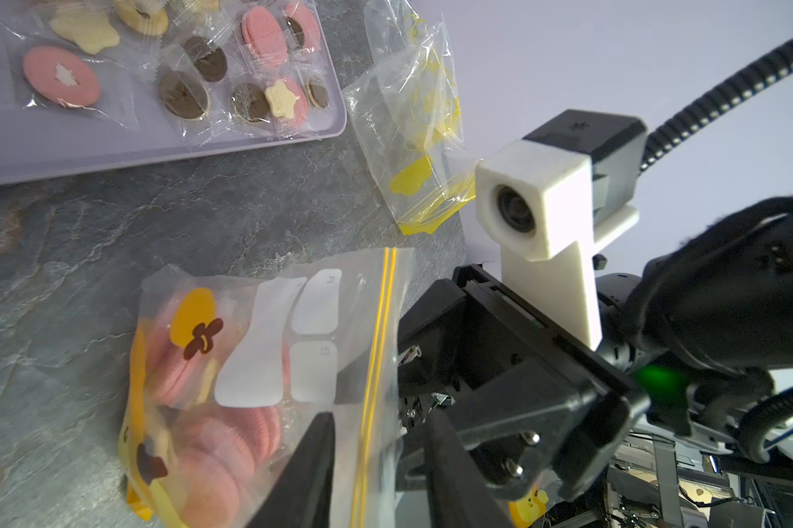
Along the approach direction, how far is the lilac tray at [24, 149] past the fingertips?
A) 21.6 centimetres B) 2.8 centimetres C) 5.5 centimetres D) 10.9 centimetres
D
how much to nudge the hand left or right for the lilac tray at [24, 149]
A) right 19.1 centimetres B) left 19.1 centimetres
B
